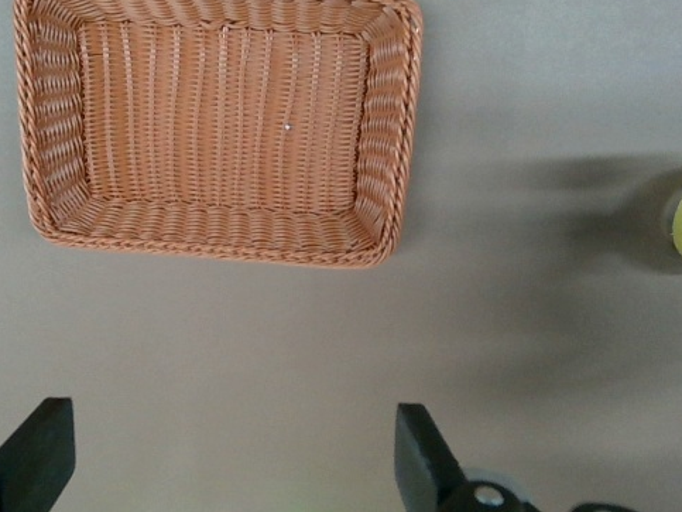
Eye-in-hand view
Which vertical adjustment, up or down in the camera picture, aims the jaws straight at the brown basket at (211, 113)?

up

From the wrist camera, does the brown basket show up left or right of the gripper?

left

How far away along the pointing direction is the brown basket from the gripper fingertips? Answer in inches. Roughly is fine.

15

